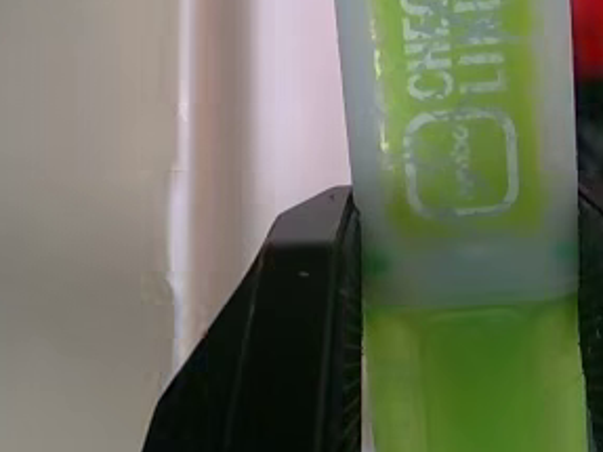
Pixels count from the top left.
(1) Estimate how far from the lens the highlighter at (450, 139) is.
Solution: 8.6 cm
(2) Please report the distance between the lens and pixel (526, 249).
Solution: 8.9 cm
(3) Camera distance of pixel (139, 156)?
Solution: 16.5 cm
